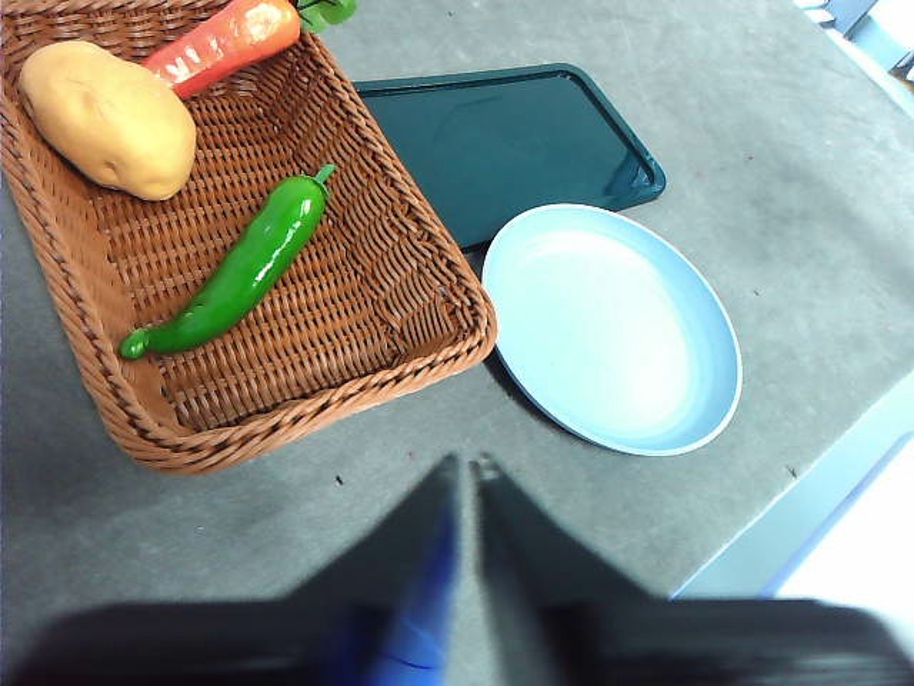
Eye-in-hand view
Relative to the jaws, the side-to-side position of the pepper seen at [236, 269] is 12.4 centimetres to the left.
Along where the gripper points, the separation between its tips and the pepper seen at [236, 269] is 23.1 centimetres.
